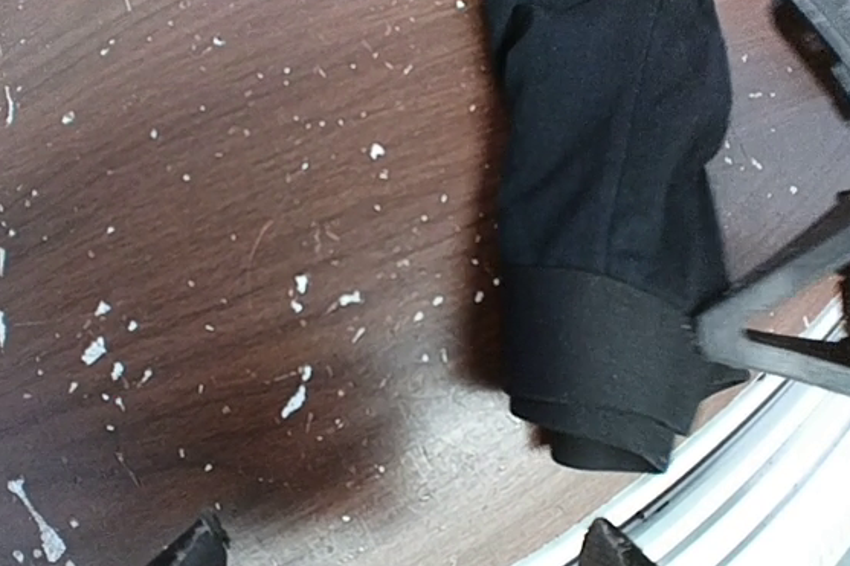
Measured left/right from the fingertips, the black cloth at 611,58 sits 7.3 centimeters right.
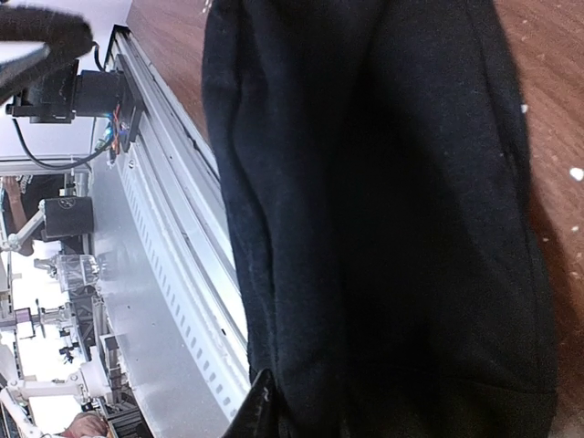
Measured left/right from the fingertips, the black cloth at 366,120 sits 2.5 centimeters right.
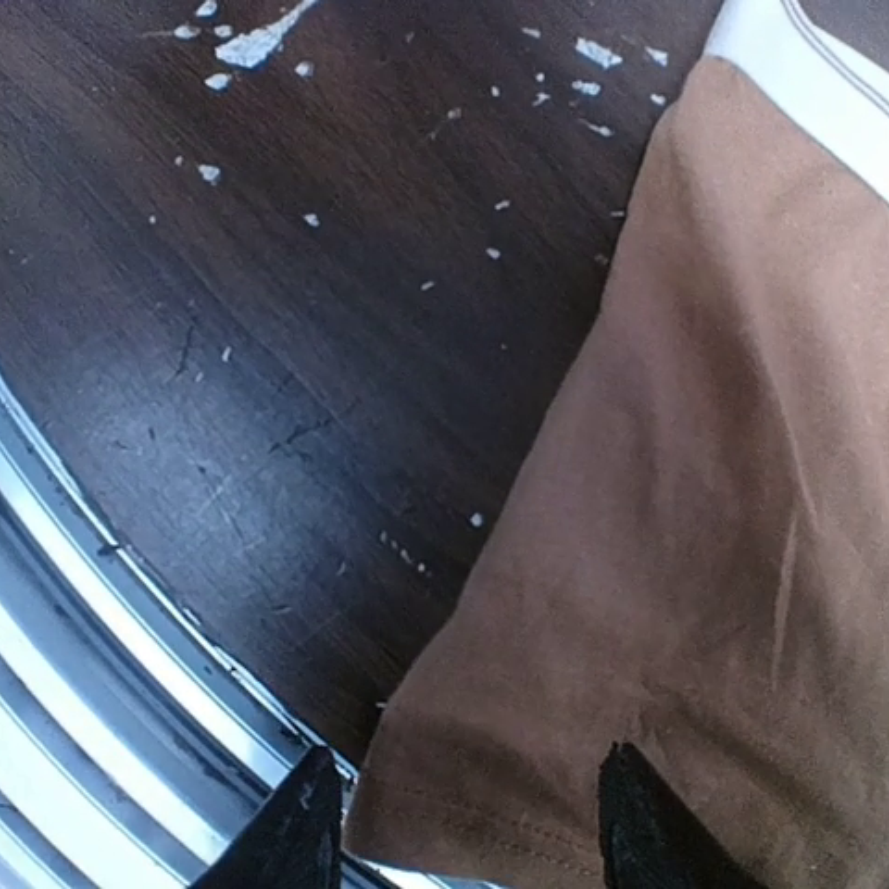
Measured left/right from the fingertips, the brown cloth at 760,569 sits 5.4 centimeters right.
